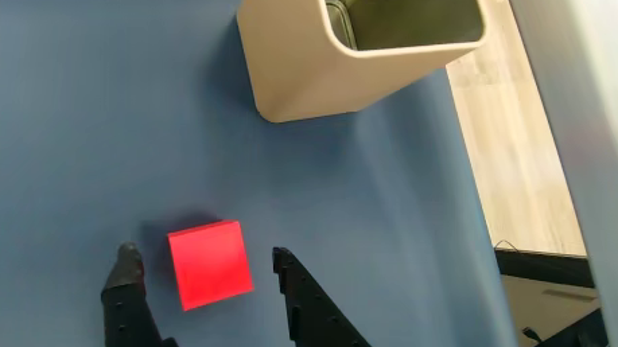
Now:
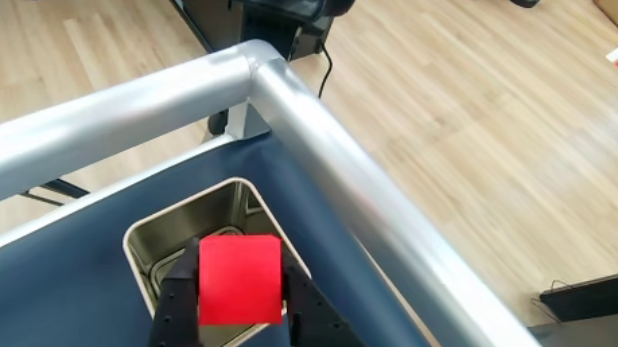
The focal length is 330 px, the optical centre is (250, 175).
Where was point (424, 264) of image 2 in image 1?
[602, 5]
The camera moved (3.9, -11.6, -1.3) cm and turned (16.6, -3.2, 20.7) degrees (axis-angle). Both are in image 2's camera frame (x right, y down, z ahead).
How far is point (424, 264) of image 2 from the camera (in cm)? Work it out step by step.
Same point in image 1: (602, 5)
Lens distortion: too large to triangulate
Depth ≈ 15.3 cm
